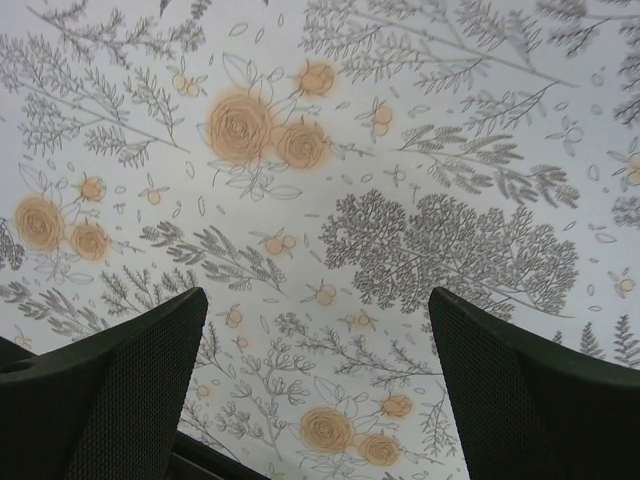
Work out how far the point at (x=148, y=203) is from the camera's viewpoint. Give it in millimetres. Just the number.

268

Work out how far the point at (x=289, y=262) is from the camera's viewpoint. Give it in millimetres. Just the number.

261

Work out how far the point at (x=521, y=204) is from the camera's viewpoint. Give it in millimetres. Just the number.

229

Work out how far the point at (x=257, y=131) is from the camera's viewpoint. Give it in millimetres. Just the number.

245

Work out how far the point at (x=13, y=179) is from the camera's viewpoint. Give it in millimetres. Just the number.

282

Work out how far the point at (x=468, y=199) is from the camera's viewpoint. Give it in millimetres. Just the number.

233

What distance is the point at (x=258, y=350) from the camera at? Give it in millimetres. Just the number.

281

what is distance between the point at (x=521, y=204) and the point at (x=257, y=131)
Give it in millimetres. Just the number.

165

